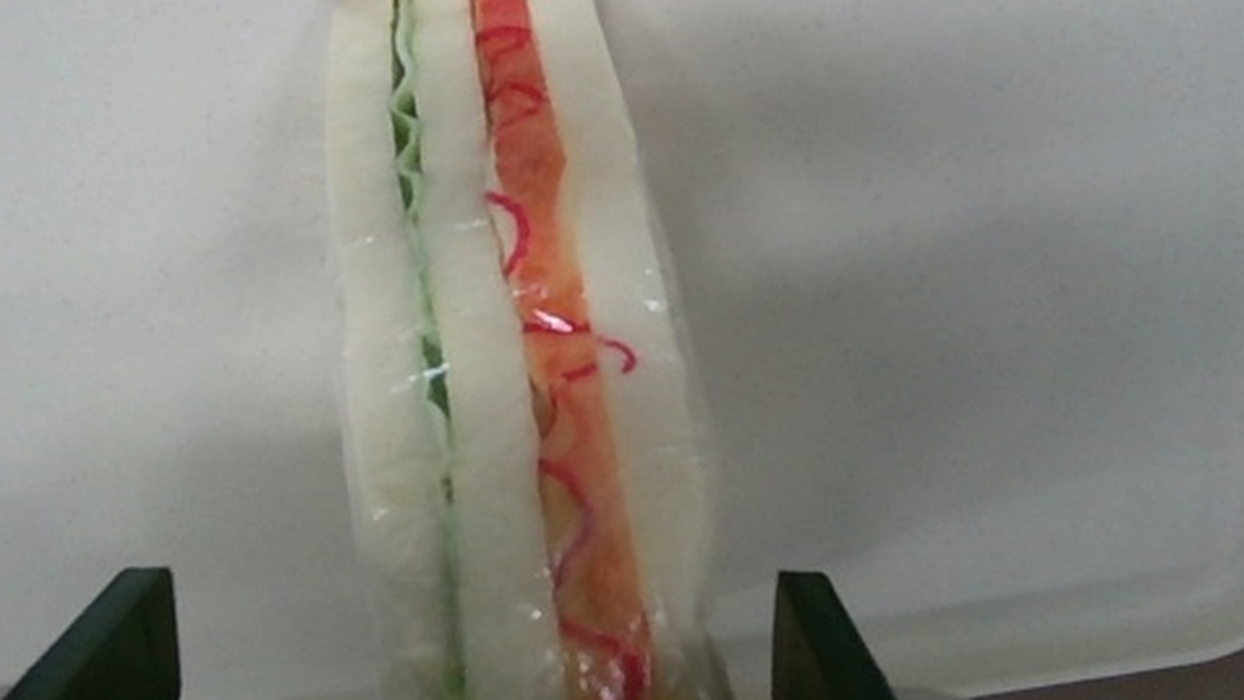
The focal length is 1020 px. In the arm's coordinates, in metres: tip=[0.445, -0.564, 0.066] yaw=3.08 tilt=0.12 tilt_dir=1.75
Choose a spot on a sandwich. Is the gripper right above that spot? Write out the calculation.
Sandwich: pixel (516, 377)
Going straight down, the gripper lands at: (483, 586)
Offset right in the image ≈ 0.007 m
Offset up in the image ≈ 0.040 m
Image right, in the arm's axes = (cos(yaw), sin(yaw)) = (cos(3.08), sin(3.08)) = (-0.998, 0.062)
Image up, in the arm's axes = (-sin(yaw), cos(yaw)) = (-0.062, -0.998)
Move = offset right * image right + offset up * image up = 0.007 * (-0.998, 0.062) + 0.040 * (-0.062, -0.998) = (-0.009, -0.039) m
New position = tip + move = (0.445, -0.564) + (-0.009, -0.039) = (0.436, -0.603) m
Distance to move = sqrt((-0.009)^2 + (-0.039)^2) = 0.040 m
Lined up (within 0.02 m)? 0.040 >= 0.02, so no
